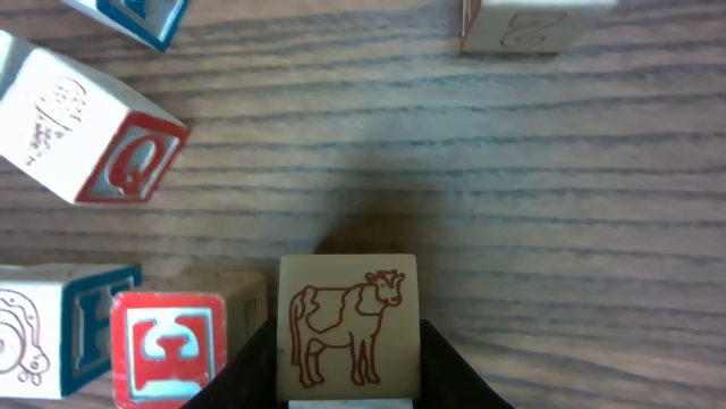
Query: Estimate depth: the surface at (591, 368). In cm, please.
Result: The surface at (591, 368) lies at roughly 11.0cm from the camera.
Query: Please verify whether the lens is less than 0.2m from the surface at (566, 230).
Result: Yes
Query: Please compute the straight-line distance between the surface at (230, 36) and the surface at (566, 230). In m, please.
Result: The straight-line distance between the surface at (230, 36) and the surface at (566, 230) is 0.122m.
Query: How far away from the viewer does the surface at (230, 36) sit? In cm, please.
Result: The depth of the surface at (230, 36) is 12.0cm.
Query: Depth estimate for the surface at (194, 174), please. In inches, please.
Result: The surface at (194, 174) appears at a camera distance of 4.7in.
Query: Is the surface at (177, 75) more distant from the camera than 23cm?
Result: No
